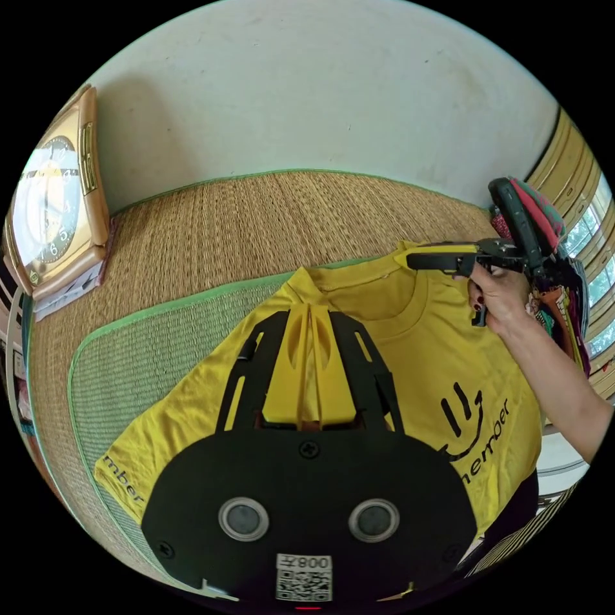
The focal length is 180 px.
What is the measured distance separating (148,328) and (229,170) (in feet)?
1.080

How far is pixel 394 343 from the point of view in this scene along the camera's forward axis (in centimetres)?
21.8

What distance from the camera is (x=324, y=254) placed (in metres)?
0.267

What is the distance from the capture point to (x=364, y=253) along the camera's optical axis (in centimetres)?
28.3

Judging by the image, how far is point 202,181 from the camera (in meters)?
0.287

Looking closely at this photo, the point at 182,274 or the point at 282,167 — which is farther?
the point at 282,167

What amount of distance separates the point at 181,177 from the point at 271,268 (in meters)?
0.293

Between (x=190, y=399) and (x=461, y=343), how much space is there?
0.400 m

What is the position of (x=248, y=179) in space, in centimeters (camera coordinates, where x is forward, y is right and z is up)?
(31.9, -12.4, 27.0)

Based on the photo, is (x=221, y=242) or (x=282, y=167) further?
(x=282, y=167)

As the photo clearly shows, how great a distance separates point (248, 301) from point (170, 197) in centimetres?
31.6

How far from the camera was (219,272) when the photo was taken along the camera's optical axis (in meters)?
0.225

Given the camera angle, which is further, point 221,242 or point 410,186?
point 410,186

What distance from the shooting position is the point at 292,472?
3.9 centimetres

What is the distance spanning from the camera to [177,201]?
0.272 meters

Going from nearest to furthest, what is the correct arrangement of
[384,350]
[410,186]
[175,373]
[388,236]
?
1. [175,373]
2. [384,350]
3. [388,236]
4. [410,186]

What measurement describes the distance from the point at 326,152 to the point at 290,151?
8.2cm

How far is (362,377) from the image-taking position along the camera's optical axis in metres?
0.074

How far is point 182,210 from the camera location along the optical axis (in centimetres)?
26.3

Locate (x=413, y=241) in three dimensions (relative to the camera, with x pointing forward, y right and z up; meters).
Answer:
(0.331, 0.224, 0.140)

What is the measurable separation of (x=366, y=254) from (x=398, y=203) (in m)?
0.244

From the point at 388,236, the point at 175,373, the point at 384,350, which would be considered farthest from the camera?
the point at 388,236

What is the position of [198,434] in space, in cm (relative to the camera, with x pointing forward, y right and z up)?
(14.1, -11.5, -13.1)
